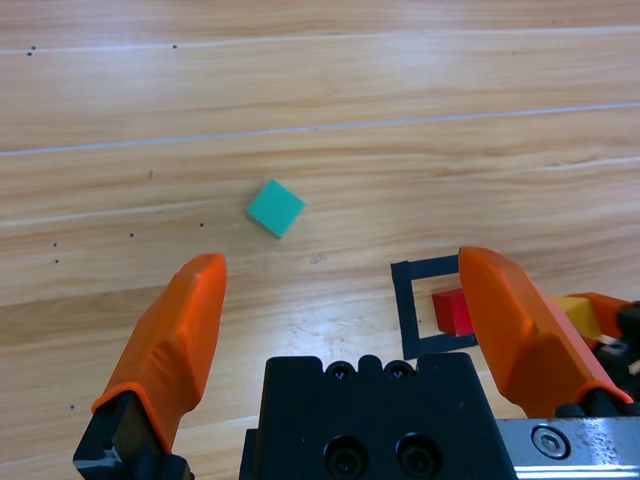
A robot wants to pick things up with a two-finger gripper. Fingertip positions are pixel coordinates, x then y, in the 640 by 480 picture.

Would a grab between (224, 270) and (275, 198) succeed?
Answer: No

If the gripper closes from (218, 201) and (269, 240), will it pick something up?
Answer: No

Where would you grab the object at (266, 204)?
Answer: [[249, 193], [299, 231]]

